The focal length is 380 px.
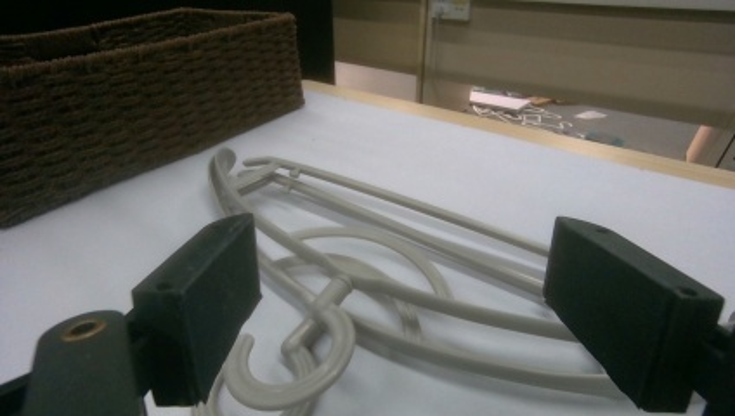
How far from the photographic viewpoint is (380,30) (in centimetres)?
163.1

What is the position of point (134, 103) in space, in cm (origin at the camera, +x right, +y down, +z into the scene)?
(-23.1, -10.4, 37.1)

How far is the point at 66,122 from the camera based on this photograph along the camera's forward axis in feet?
1.10

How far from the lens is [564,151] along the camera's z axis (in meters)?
0.42

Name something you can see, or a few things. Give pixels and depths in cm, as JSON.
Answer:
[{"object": "hooks", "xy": [304, 345], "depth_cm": 21.3}]

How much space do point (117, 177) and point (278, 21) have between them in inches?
10.46

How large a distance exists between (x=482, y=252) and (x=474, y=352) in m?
0.09

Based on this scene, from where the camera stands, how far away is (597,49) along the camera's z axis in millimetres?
1341

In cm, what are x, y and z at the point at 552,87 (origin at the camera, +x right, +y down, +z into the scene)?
(73.5, -47.7, 148.7)

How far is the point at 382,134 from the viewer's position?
1.529 feet

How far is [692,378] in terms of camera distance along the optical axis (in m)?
0.07

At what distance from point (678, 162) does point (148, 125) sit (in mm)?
586

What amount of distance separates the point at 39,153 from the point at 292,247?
24.6 cm

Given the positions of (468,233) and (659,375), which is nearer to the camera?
(659,375)

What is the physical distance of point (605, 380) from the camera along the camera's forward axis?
187 millimetres

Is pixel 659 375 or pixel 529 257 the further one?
pixel 529 257

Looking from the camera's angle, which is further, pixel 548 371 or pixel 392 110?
pixel 392 110

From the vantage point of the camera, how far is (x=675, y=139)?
1816mm
